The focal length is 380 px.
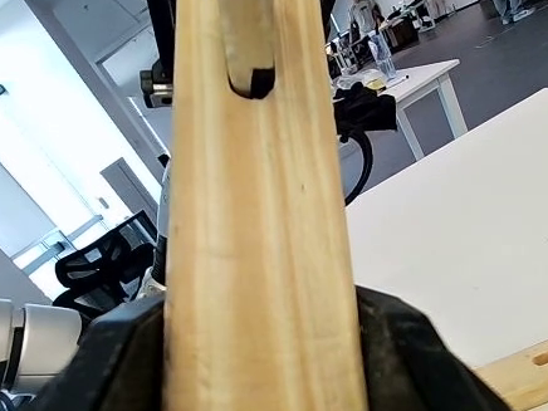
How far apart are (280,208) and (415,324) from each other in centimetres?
3.5

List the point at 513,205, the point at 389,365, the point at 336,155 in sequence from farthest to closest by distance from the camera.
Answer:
the point at 513,205
the point at 336,155
the point at 389,365

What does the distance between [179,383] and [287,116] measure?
60mm

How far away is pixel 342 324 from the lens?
0.235ft

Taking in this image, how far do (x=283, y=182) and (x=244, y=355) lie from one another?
3.6 cm

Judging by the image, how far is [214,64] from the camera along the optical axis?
0.09 m

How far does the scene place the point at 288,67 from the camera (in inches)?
3.58

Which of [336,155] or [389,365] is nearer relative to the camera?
[389,365]

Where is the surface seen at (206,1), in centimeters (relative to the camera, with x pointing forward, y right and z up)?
(9.4, -1.5, 4.6)

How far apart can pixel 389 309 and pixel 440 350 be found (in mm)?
12

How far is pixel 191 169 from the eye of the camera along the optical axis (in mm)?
85

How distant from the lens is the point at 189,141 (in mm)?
87

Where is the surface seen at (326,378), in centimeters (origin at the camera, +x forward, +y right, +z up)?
(6.7, 1.0, -3.2)

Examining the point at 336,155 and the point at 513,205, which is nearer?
the point at 336,155

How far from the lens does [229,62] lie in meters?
0.09

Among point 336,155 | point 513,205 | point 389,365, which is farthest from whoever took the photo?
point 513,205

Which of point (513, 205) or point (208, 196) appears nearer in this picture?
point (208, 196)

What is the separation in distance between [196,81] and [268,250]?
0.04 meters

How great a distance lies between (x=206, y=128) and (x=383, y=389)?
0.06 meters

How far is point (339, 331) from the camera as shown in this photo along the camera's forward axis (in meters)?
0.07

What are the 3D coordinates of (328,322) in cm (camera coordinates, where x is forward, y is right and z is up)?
(7.2, 1.1, -2.3)

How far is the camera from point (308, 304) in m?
0.07

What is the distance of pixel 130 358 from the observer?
0.199ft
